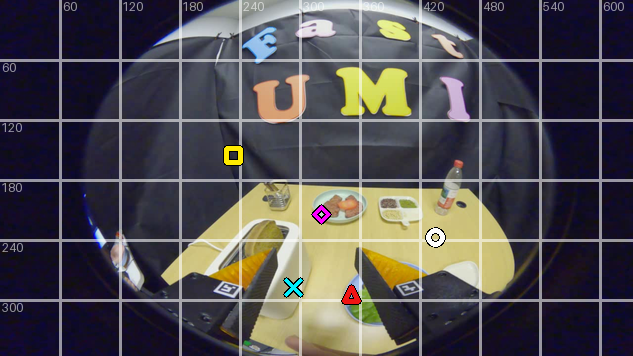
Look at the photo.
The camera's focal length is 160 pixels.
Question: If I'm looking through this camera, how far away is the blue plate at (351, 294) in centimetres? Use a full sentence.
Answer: The blue plate at (351, 294) is at a depth of 24.7 centimetres.

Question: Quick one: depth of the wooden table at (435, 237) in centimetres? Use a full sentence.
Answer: In this image, the depth of the wooden table at (435, 237) is roughly 37.5 centimetres.

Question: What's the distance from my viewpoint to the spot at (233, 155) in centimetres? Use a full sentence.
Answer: The distance from the camera to the spot at (233, 155) comes out to 89.6 centimetres.

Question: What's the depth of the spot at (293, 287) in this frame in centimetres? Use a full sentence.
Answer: Along the camera's viewing axis, the spot at (293, 287) is 22.0 centimetres out.

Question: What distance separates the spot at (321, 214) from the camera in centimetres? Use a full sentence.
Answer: As far as I can tell, the spot at (321, 214) is 54.8 centimetres from the camera.

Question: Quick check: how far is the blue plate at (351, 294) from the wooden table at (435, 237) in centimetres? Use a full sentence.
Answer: distance from the blue plate at (351, 294) to the wooden table at (435, 237) is roughly 33.1 centimetres

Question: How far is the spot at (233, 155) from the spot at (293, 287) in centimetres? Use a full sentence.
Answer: From the spot at (233, 155) to the spot at (293, 287) it is 94.1 centimetres.

